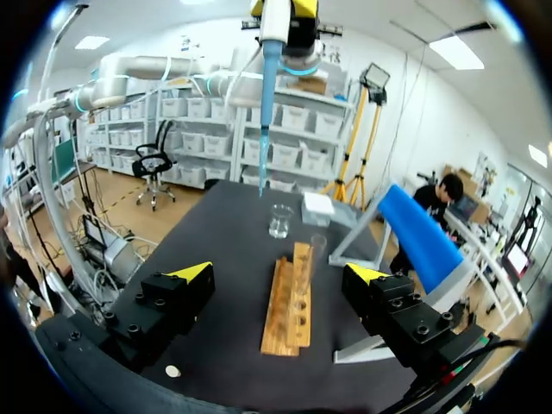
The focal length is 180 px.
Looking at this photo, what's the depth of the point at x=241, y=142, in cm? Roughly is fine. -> 189 cm
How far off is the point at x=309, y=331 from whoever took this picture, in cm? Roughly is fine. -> 22 cm
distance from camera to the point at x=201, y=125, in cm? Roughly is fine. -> 214 cm
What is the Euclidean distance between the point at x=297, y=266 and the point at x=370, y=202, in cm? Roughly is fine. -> 261 cm
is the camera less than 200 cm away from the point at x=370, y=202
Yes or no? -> No
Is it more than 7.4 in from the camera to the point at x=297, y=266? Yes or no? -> Yes
